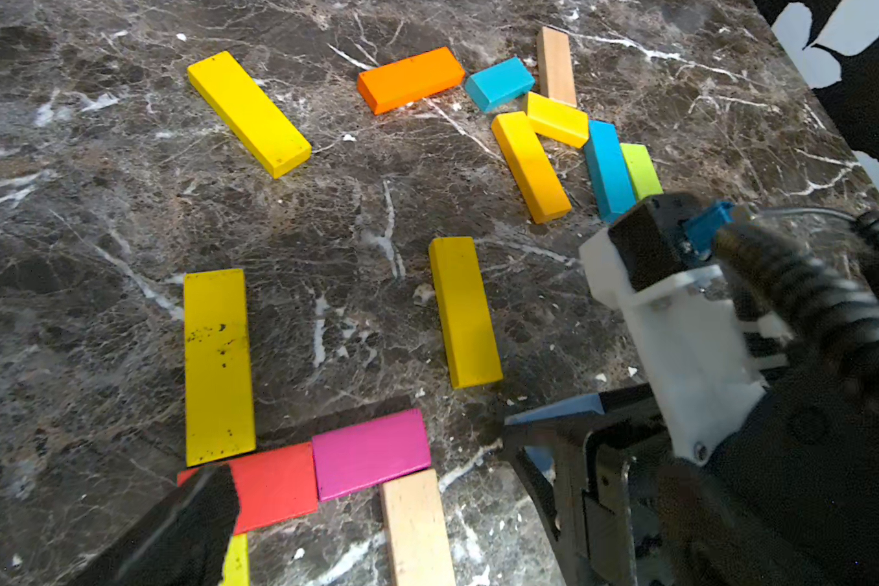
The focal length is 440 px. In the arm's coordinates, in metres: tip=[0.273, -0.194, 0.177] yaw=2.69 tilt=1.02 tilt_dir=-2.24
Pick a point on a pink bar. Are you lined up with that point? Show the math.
Pink bar: pixel (362, 455)
Where the gripper would land if it went straight down: (342, 487)
Error right in the image: about 0.009 m
Error up in the image: about 0.013 m
Image right, in the arm's axes = (cos(yaw), sin(yaw)) = (cos(2.69), sin(2.69)) = (-0.900, 0.436)
Image up, in the arm's axes = (-sin(yaw), cos(yaw)) = (-0.436, -0.900)
Move = error right * image right + error up * image up = 0.009 * (-0.900, 0.436) + 0.013 * (-0.436, -0.900) = (-0.014, -0.008) m
Target = tip + move = (0.273, -0.194) + (-0.014, -0.008) = (0.259, -0.202) m
Length of the move = sqrt((-0.014)^2 + (-0.008)^2) = 0.016 m
Lined up (within 0.02 m)? 0.016 < 0.02, so yes
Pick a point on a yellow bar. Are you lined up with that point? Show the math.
Yellow bar: pixel (214, 301)
Where the gripper would land if it went straight down: (342, 487)
Error right in the image: about -0.076 m
Error up in the image: about 0.082 m
Image right, in the arm's axes = (cos(yaw), sin(yaw)) = (cos(2.69), sin(2.69)) = (-0.900, 0.436)
Image up, in the arm's axes = (-sin(yaw), cos(yaw)) = (-0.436, -0.900)
Move = error right * image right + error up * image up = -0.076 * (-0.900, 0.436) + 0.082 * (-0.436, -0.900) = (0.033, -0.107) m
Target = tip + move = (0.273, -0.194) + (0.033, -0.107) = (0.306, -0.301) m
Length of the move = sqrt(0.033^2 + (-0.107)^2) = 0.112 m
Lined up (within 0.02 m)? 0.112 >= 0.02, so no
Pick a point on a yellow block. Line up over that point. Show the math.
Yellow block: pixel (223, 82)
Where the gripper would land if it went straight down: (342, 487)
Error right in the image: about -0.101 m
Error up in the image: about 0.221 m
Image right, in the arm's axes = (cos(yaw), sin(yaw)) = (cos(2.69), sin(2.69)) = (-0.900, 0.436)
Image up, in the arm's axes = (-sin(yaw), cos(yaw)) = (-0.436, -0.900)
Move = error right * image right + error up * image up = -0.101 * (-0.900, 0.436) + 0.221 * (-0.436, -0.900) = (-0.005, -0.243) m
Target = tip + move = (0.273, -0.194) + (-0.005, -0.243) = (0.268, -0.437) m
Length of the move = sqrt((-0.005)^2 + (-0.243)^2) = 0.243 m
Lined up before the move (within 0.02 m)? 0.243 >= 0.02, so no
